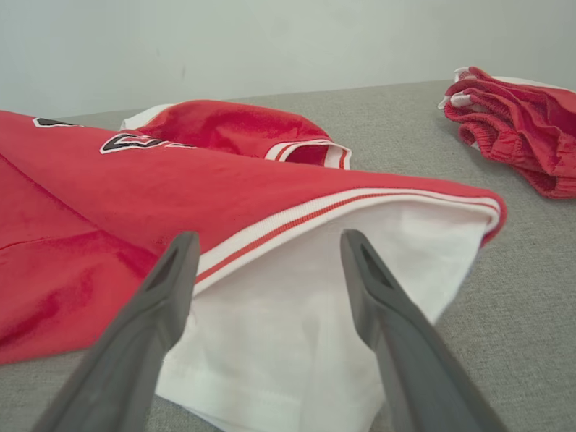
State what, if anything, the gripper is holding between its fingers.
The gripper's fingers are open and do not appear to be gripping anything.
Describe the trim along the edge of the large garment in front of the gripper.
white band with a red stripe
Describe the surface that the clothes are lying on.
The clothes are on a flat, plain grey surface that meets a pale wall at the back.
which is deeper the surface at <404, 339> or the surface at <10, 224>
Return JSON.
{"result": "surface at <10, 224>"}
